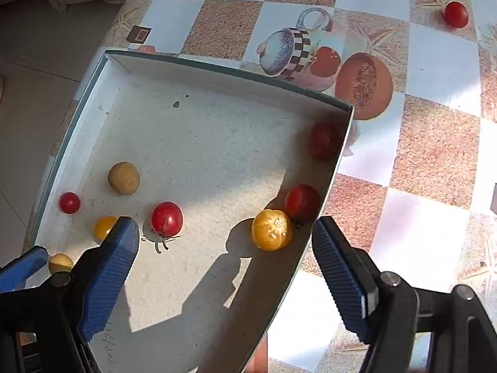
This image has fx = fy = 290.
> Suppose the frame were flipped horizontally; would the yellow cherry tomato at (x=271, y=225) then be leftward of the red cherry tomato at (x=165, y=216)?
yes
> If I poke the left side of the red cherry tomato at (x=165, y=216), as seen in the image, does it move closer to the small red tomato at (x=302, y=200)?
yes
